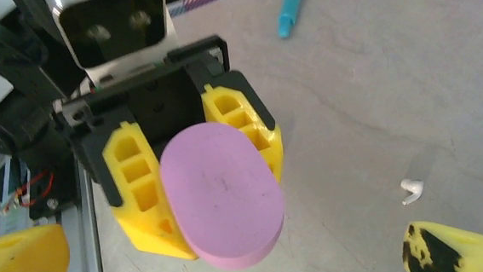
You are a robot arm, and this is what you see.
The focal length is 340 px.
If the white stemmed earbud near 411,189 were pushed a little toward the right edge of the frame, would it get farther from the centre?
yes
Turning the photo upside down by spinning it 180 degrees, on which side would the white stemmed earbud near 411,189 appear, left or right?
left
